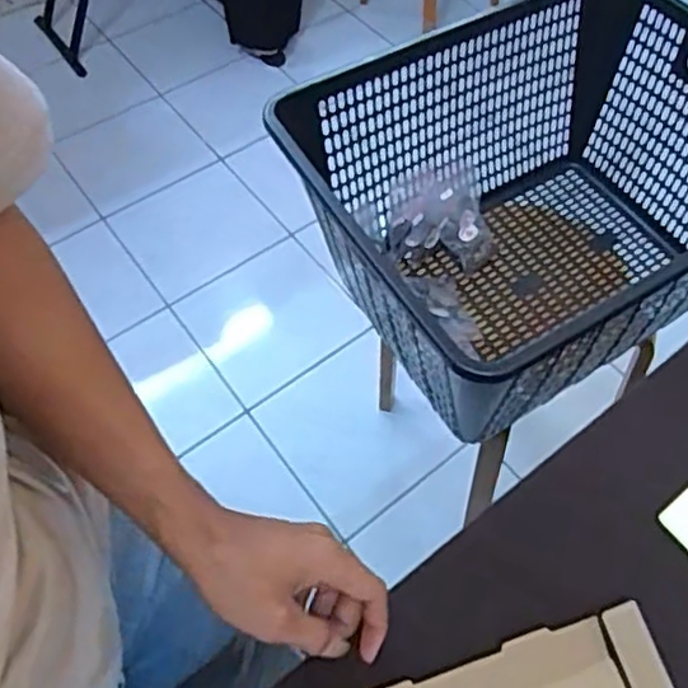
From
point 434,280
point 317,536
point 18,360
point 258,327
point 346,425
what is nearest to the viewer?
point 18,360

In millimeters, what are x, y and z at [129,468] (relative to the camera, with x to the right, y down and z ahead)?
(-122, 67, 479)

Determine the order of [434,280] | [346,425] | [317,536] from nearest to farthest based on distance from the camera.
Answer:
[317,536] → [434,280] → [346,425]

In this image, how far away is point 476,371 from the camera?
663 millimetres

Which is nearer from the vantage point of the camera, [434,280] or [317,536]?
[317,536]

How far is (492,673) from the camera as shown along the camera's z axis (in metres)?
0.536

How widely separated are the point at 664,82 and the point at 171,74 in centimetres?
152.5

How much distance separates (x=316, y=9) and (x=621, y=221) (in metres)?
1.488

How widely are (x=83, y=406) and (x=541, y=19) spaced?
807mm

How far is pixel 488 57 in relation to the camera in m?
0.980

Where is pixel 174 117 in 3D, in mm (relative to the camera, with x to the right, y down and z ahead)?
(-440, -600, 2017)

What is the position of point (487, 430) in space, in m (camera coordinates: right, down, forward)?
(0.167, 0.093, 0.910)

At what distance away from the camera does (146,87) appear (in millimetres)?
2156

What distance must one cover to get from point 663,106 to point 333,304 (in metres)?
0.773

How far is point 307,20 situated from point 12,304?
2048mm

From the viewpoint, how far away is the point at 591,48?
1.054m

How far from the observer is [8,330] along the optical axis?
45.1cm

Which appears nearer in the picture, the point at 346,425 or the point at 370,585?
the point at 370,585

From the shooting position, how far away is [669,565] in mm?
564

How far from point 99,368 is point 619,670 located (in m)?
0.378

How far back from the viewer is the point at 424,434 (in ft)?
4.784

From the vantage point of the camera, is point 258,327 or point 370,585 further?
point 258,327

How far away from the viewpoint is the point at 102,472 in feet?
1.568
